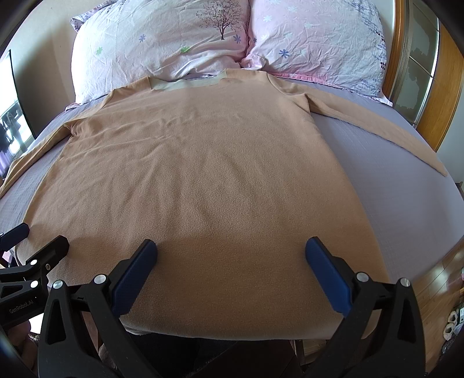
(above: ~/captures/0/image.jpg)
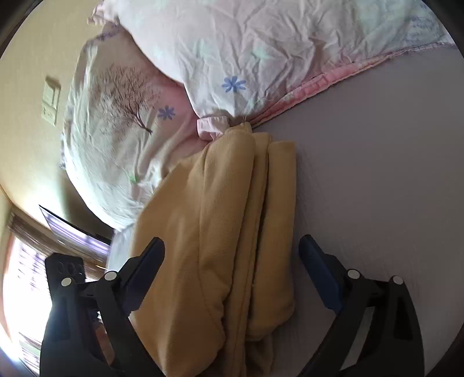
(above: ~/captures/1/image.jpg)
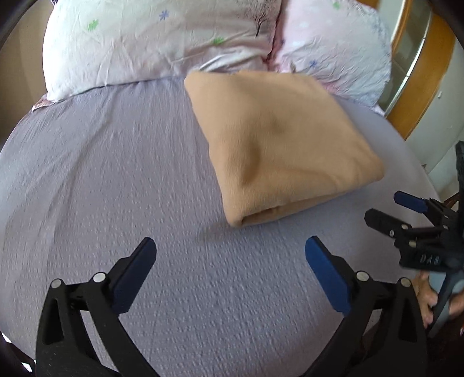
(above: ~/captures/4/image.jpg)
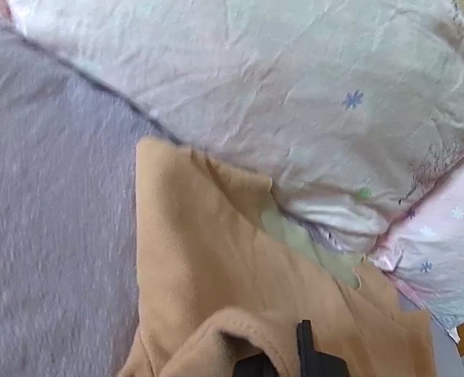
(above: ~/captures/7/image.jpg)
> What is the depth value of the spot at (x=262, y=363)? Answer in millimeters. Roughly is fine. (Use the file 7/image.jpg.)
87 mm.
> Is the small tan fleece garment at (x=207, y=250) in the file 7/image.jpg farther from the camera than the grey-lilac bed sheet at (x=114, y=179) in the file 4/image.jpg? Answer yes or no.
Yes.
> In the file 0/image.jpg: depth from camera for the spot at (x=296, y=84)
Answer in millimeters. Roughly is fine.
316 mm.
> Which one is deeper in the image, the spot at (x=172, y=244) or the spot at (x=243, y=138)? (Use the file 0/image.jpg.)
The spot at (x=243, y=138).
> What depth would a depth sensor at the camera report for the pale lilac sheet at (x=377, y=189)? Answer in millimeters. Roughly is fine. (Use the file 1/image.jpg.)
92 mm.
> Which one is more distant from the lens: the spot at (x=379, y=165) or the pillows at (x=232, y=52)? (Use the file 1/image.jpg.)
The pillows at (x=232, y=52).
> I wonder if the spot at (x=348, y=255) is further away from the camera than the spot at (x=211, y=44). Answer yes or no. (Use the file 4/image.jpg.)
No.
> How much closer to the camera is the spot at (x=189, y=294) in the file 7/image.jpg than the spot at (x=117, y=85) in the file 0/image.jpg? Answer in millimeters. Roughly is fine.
187 mm.
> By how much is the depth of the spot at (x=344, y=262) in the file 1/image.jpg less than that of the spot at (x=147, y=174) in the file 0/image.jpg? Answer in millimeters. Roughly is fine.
67 mm.
